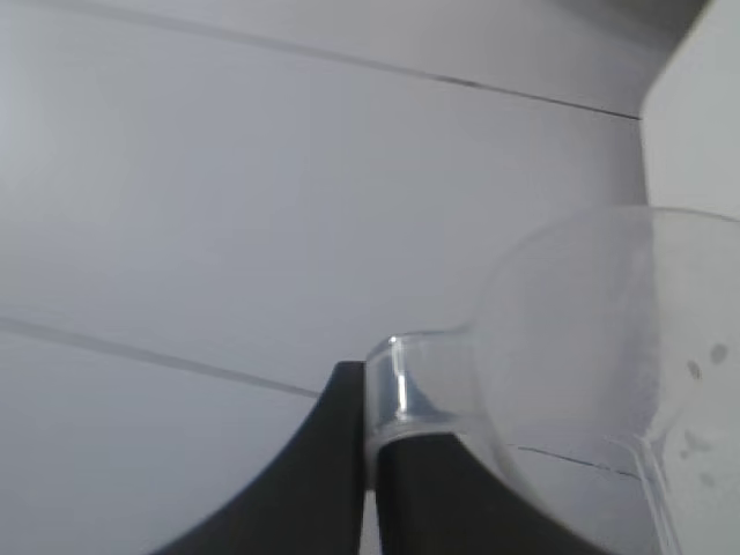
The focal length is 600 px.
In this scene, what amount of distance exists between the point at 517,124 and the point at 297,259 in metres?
0.27

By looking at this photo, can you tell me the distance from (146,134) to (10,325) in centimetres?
21.5

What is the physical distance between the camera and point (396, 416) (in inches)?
3.75

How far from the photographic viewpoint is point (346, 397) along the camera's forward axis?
10.2 centimetres

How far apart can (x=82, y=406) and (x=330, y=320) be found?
0.22 meters

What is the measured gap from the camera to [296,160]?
59.5cm

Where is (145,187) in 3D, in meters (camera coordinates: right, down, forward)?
(-0.223, -0.072, 0.578)

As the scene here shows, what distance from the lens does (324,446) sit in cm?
8.6

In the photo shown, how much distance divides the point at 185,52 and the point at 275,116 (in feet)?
0.41

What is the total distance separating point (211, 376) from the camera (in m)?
0.52

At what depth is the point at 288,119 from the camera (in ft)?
2.00

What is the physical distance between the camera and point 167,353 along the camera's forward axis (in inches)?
20.55

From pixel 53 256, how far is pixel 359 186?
289 millimetres

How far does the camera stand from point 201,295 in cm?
54.1

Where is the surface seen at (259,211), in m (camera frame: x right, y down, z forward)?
(-0.113, -0.049, 0.574)

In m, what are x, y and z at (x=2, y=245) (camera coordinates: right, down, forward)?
(-0.343, -0.015, 0.553)

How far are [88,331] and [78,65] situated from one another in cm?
28.6

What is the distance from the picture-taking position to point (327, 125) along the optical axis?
61.0 centimetres
